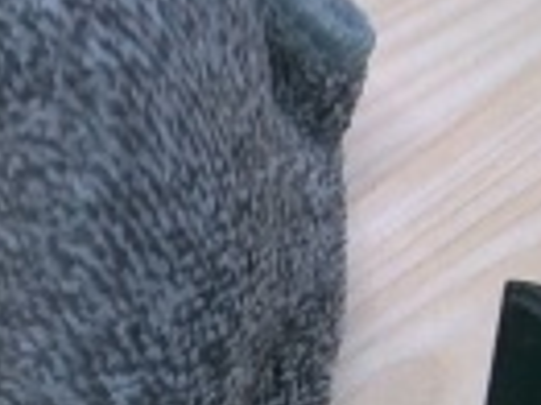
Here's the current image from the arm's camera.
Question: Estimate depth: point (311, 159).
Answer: 0.147m

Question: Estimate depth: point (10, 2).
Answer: 0.107m

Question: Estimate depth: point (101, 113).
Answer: 0.103m

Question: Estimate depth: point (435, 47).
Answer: 0.208m

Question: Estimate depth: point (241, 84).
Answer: 0.120m

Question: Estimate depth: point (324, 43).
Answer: 0.148m

